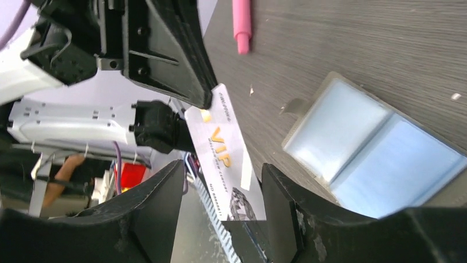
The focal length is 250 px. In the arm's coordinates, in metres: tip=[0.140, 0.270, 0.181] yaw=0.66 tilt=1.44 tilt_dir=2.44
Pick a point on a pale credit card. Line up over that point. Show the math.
Pale credit card: at (236, 196)
Where the gripper would land: (243, 173)
Error right in the picture ≈ -0.012 m
Error up in the picture ≈ -0.012 m
Picture right, in the arm's axes = (cos(yaw), sin(yaw)) = (cos(0.66), sin(0.66)) = (0.790, 0.613)
Picture up, in the arm's axes = (-sin(yaw), cos(yaw)) = (-0.613, 0.790)
Move = error right · picture right + error up · picture up = -0.012 · (0.790, 0.613) + (-0.012) · (-0.613, 0.790) = (-0.002, -0.017) m
Goal = tip + move = (0.140, 0.270) + (-0.002, -0.017) = (0.138, 0.253) m
Distance to move = √((-0.002)² + (-0.017)²) = 0.017 m
Lined up before the move (within 0.02 m)? 0.017 < 0.02, so yes
